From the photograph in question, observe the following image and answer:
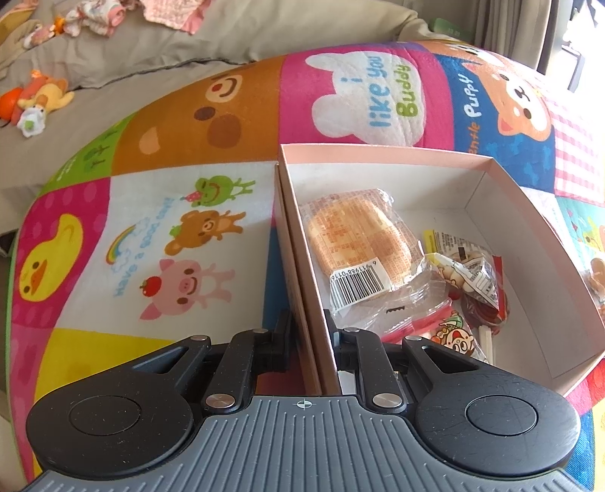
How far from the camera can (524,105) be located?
0.883ft

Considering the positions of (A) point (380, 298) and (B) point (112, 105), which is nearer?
(A) point (380, 298)

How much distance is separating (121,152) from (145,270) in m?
0.168

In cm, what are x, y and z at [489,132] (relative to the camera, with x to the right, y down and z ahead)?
(23.1, -14.1, 27.5)

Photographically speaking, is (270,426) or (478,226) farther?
(478,226)

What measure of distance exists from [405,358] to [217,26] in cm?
97.9

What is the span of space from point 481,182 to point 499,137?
5.39 inches

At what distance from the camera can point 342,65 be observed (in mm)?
275

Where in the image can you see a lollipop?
(480, 322)

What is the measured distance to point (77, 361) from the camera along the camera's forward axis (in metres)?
0.146

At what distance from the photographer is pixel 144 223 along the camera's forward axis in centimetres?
24.8

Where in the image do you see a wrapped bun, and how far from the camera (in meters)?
[359,239], 0.171 meters

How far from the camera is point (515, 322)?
0.547ft

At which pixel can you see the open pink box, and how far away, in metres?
(378, 152), 0.194 metres

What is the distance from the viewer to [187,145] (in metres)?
0.268

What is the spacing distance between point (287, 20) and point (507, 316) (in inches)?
35.90

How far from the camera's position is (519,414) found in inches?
1.68

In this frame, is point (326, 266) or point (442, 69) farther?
point (442, 69)

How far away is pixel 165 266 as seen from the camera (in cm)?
20.1

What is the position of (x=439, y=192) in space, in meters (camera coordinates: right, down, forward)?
(0.120, -0.048, 0.226)
